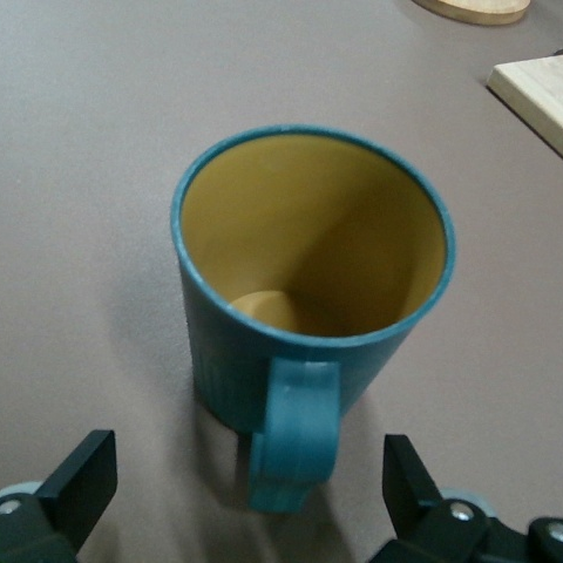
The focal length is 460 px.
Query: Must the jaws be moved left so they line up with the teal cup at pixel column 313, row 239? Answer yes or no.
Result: no
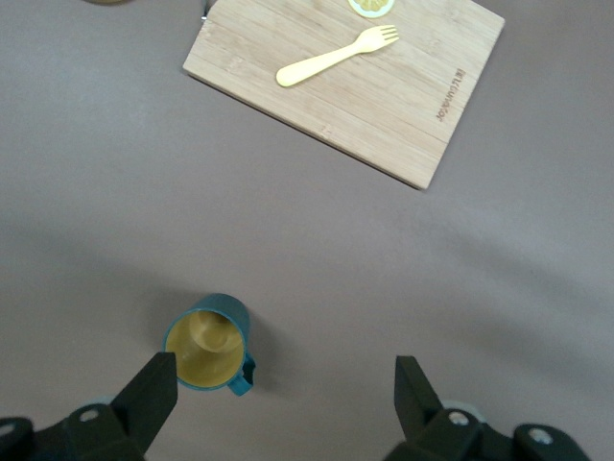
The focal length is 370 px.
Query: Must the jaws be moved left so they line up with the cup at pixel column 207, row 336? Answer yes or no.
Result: yes
